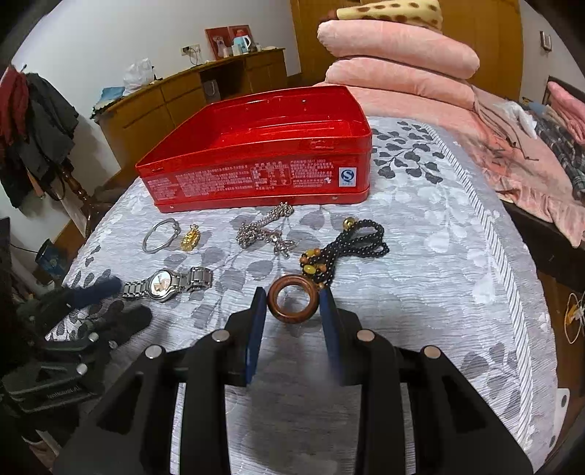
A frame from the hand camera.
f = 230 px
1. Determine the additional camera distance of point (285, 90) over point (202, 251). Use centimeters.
It's 12.2 centimetres deeper.
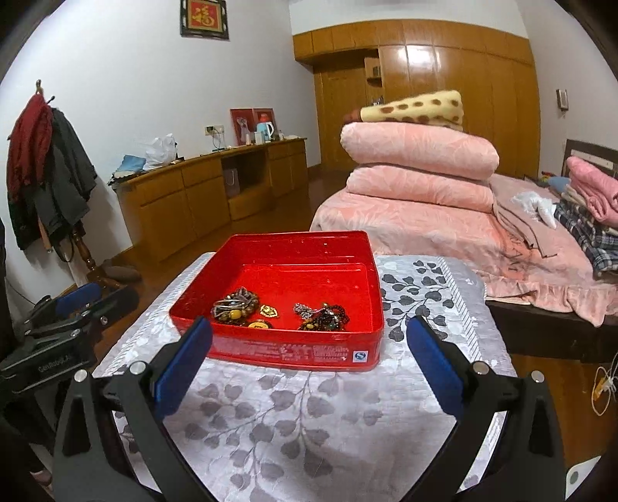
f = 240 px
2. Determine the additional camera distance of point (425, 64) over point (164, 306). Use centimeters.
It's 172.4 centimetres deeper.
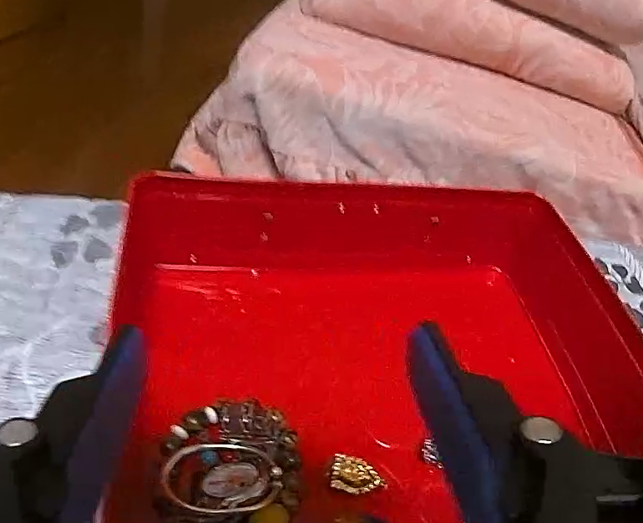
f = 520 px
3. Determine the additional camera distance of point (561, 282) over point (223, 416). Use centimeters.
It's 8.1 centimetres deeper.
